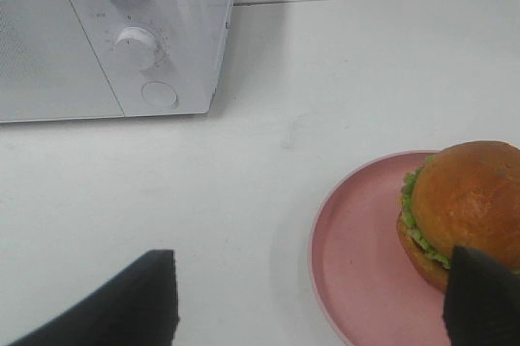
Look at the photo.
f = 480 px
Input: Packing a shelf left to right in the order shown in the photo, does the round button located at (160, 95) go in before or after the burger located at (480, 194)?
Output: before
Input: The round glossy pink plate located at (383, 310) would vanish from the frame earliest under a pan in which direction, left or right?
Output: left
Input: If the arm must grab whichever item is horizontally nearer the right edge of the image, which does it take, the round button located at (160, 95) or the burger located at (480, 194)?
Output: the burger
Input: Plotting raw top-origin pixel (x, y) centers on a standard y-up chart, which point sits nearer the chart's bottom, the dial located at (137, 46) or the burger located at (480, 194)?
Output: the dial
